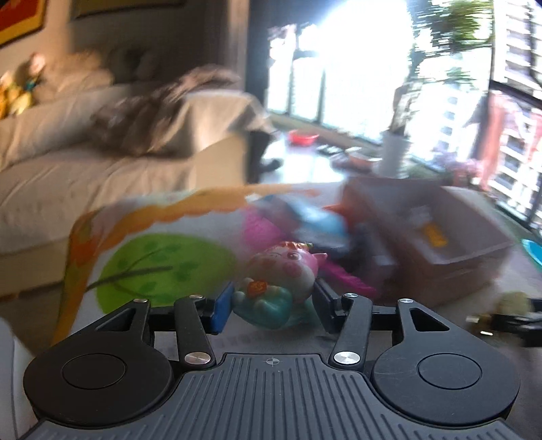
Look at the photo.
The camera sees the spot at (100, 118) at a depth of 81.5 cm.
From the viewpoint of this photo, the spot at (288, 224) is 22.8 cm away.
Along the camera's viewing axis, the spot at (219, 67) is 94.5 cm out.
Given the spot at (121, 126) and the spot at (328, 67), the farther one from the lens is the spot at (328, 67).
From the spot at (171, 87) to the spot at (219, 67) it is 27.5 cm.
